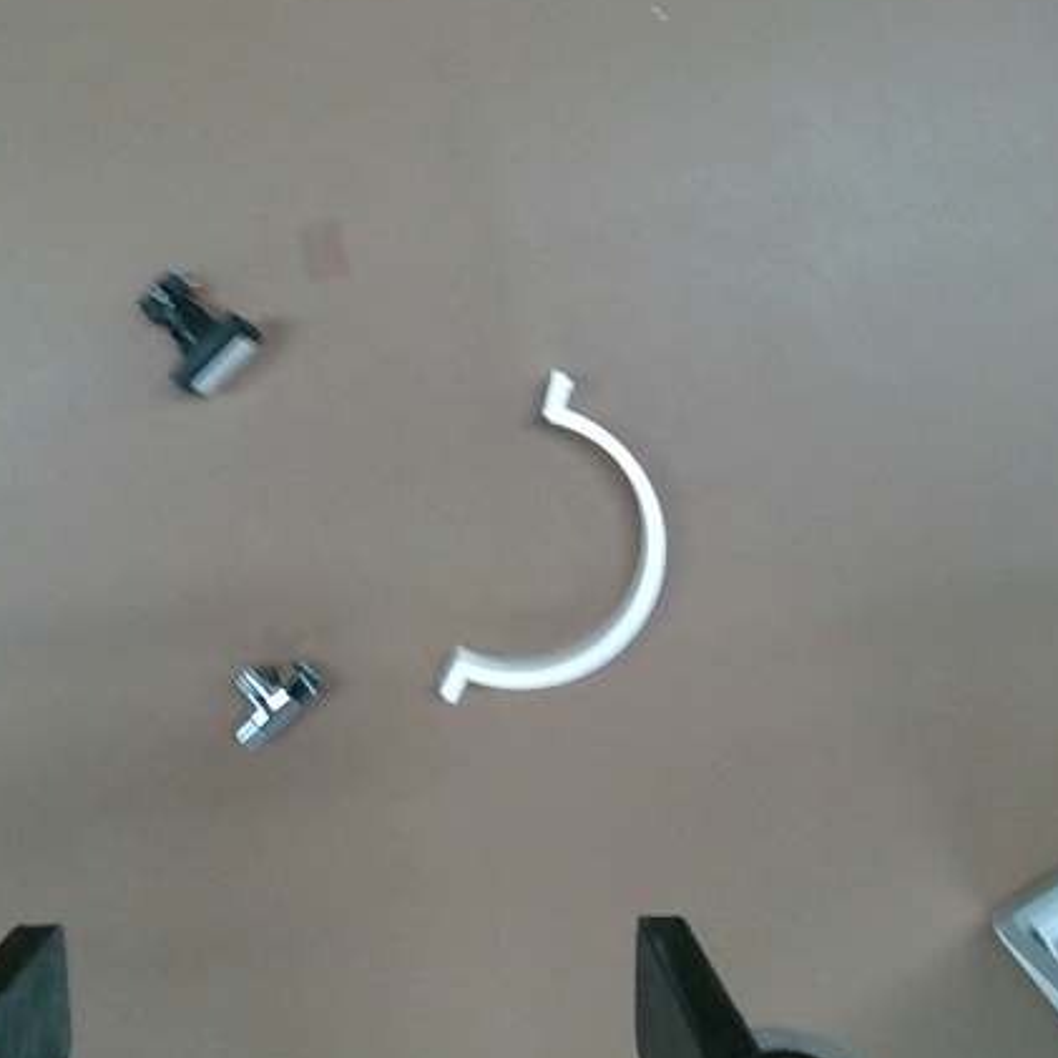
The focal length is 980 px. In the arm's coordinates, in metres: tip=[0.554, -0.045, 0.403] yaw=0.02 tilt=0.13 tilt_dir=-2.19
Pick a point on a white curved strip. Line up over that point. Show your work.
White curved strip: at (468, 667)
Where the gripper would land: (452, 550)
Gap right in the picture ≈ 0.010 m
Gap up in the picture ≈ -0.066 m
Picture right, in the arm's axes = (cos(yaw), sin(yaw)) = (cos(0.02), sin(0.02)) = (1.000, 0.020)
Picture up, in the arm's axes = (-sin(yaw), cos(yaw)) = (-0.020, 1.000)
Move = gap right × picture right + gap up × picture up = 0.010 × (1.000, 0.020) + (-0.066) × (-0.020, 1.000) = (0.011, -0.066) m
Goal = tip + move = (0.554, -0.045) + (0.011, -0.066) = (0.565, -0.111) m
Length of the move = √(0.011² + (-0.066)²) = 0.067 m
Lined up before the move (within 0.02 m)? 0.067 ≥ 0.02, so no
